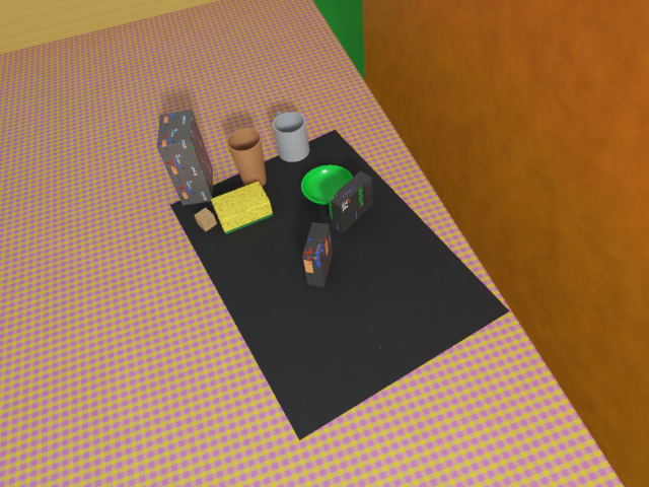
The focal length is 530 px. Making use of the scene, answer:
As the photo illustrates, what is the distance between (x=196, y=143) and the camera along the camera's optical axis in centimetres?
97.6

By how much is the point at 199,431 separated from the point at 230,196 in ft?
1.401

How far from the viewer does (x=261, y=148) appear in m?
0.997

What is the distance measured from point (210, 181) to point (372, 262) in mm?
371

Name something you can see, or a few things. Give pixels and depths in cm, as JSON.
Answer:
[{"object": "box", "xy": [186, 156], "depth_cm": 95.9}, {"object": "mug", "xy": [293, 141], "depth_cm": 106.1}, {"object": "cube", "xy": [205, 219], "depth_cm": 99.0}]

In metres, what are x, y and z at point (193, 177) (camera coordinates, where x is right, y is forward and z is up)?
(-0.246, 0.999, 0.124)

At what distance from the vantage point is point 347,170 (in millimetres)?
1040

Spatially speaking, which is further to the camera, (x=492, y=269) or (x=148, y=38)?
(x=148, y=38)

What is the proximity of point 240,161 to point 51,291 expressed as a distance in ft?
1.350

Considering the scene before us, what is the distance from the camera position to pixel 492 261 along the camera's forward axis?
1.350 meters

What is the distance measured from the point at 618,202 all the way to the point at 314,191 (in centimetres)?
52.2

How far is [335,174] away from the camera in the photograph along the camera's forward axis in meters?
1.055

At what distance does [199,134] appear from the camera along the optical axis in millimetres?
1021

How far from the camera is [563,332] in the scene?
111.5 cm

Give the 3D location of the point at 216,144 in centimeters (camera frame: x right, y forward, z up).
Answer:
(-23.5, 116.1, 21.5)

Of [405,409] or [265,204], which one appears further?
[265,204]

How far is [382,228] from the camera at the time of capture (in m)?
0.973

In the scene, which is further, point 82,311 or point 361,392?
point 82,311
